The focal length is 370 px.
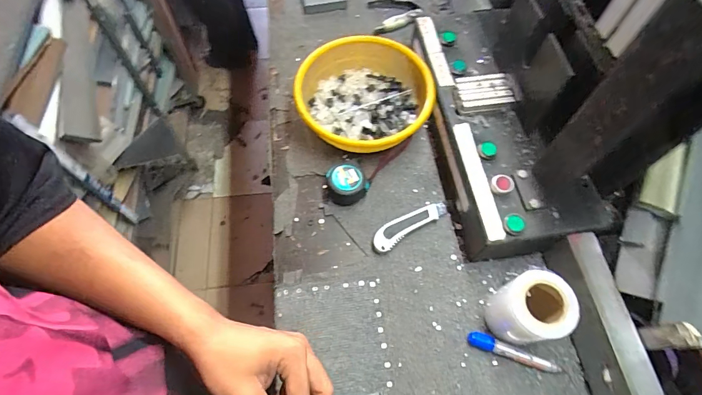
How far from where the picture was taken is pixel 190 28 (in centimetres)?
176.3

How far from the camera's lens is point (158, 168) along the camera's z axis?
1373mm

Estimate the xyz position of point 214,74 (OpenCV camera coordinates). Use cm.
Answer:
(-70.9, -63.7, 192.8)

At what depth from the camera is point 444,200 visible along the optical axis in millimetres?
610

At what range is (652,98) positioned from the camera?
1.131ft

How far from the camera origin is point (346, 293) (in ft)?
1.801

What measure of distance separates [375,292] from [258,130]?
140.6 centimetres

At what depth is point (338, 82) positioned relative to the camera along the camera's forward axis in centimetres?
68.8

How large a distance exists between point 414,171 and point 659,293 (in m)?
0.364

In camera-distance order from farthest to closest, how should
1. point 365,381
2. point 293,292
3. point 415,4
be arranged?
point 415,4, point 293,292, point 365,381

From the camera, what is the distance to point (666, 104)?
350 mm

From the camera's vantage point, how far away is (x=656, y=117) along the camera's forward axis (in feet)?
1.189

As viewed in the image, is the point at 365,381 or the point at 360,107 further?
the point at 360,107

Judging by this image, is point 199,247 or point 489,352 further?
point 199,247

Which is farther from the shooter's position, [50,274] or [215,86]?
[215,86]

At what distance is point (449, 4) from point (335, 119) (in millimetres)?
357

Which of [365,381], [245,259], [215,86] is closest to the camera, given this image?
[365,381]

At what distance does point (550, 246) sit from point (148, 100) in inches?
48.37

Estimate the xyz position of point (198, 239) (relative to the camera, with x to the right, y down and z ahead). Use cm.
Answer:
(-64.2, 17.8, 156.7)

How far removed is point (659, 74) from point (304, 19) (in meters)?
0.651

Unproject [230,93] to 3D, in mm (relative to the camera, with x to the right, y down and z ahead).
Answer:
(-653, -562, 2007)

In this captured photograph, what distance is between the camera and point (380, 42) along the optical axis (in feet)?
2.214

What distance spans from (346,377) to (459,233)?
27.1 centimetres
